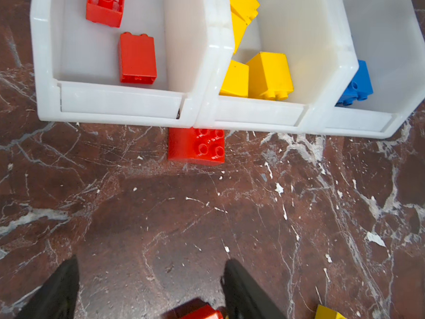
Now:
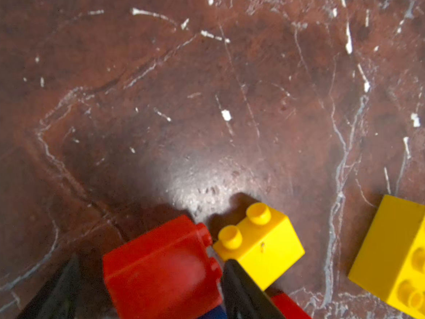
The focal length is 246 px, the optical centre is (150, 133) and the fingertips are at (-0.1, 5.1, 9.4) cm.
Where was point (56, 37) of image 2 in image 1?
[155, 209]
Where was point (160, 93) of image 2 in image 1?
[196, 236]
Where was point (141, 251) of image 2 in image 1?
out of view
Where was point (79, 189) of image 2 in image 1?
[158, 284]
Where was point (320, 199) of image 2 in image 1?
[280, 303]
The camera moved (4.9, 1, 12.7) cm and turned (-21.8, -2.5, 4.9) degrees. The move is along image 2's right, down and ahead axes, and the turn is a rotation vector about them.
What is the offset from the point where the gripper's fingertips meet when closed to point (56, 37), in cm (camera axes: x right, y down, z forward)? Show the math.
Match in image 1: (155, 209)
Lens distortion: small
With the camera's turn undone = (155, 209) rotated by (21.8, 2.5, -4.9) degrees = (168, 112)
Parallax in x = 168 - 56 = 112 px
Pixels from centre = 168 - 150 = 18 px
Depth = (focal length * move right - pixels from centre * move ahead) / parallax = (246 * 4.9 - 18 * 12.7) / 112 = (1205.4 - 228.6) / 112 = 976.8 / 112 = 8.7 cm
Right of the camera ≈ -3.4 cm
Down from the camera ≈ -3.2 cm
From the fingertips = (right, down, depth) - fingertips = (-3.4, -3.2, 8.7) - (-0.1, 5.1, 9.4) = (-3.3, -8.3, -0.7) cm
Is that point where the fingertips would close? no
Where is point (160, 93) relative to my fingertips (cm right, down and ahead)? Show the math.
Match in image 1: (196, 236)
Lens distortion: small
With the camera's turn undone = (196, 236) rotated by (21.8, 2.5, -4.9) degrees = (208, 133)
Parallax in x = 208 - 160 = 48 px
Pixels from centre = 208 - 150 = 58 px
Depth = (focal length * move right - pixels from centre * move ahead) / parallax = (246 * 4.9 - 58 * 12.7) / 48 = (1205.4 - 736.6) / 48 = 468.8 / 48 = 9.8 cm
Right of the camera = (x - centre x) * depth / focal length = (160 - 150) * 9.8 / 246 = 0.4 cm
Down from the camera = (y - centre y) * depth / focal length = (93 - 133) * 9.8 / 246 = -1.6 cm
From the fingertips = (right, down, depth) - fingertips = (0.4, -1.6, 9.8) - (-0.1, 5.1, 9.4) = (0.5, -6.7, 0.4) cm
Is that point where the fingertips would close? no
